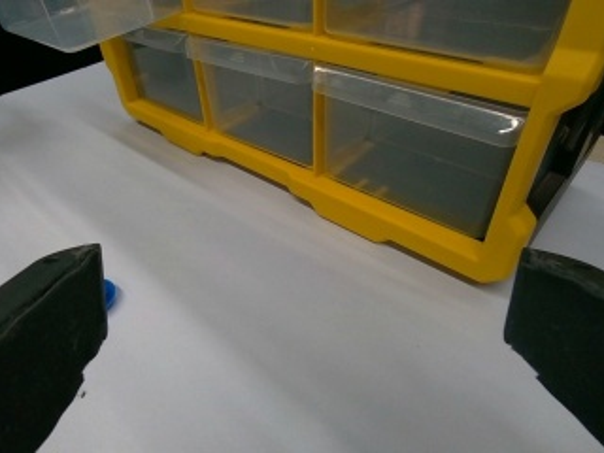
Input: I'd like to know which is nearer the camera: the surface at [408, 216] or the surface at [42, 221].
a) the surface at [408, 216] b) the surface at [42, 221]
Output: a
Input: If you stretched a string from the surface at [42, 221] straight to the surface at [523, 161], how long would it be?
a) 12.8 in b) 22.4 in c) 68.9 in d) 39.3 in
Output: a
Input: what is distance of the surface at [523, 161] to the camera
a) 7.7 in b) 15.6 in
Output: a
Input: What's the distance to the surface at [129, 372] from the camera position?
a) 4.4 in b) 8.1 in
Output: b
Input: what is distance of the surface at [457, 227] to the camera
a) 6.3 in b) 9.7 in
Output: b
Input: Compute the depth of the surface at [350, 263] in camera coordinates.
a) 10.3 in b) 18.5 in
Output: a
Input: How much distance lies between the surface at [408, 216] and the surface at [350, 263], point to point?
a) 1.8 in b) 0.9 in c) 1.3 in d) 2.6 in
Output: a
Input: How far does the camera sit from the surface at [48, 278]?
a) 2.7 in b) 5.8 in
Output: a
